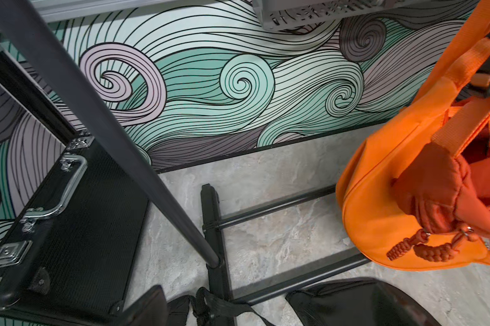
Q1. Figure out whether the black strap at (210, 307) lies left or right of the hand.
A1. Left, judging by the image.

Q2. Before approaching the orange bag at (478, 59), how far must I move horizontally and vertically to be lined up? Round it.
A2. Just 19 centimetres right and 9 centimetres up.

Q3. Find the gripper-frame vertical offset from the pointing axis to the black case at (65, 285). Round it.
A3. Move 18 centimetres down.

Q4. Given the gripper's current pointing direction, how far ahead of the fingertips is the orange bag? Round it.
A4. About 15 centimetres, forward only.

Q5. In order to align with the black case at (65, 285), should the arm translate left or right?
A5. That's left.

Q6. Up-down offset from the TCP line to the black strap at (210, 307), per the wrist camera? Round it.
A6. The black strap at (210, 307) is 28 centimetres down.

